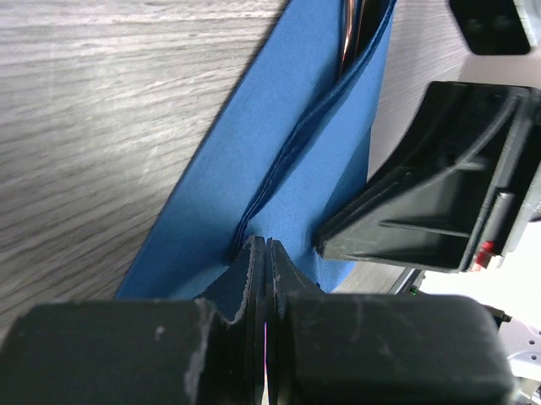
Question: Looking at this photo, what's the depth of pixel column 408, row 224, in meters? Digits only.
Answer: 0.180

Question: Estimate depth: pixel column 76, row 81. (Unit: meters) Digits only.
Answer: 0.075

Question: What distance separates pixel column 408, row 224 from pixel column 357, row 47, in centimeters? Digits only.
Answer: 9.5

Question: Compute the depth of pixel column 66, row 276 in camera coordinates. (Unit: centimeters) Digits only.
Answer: 9.0

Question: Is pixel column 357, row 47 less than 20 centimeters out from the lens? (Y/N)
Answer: Y

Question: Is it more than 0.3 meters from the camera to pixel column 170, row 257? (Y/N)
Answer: N

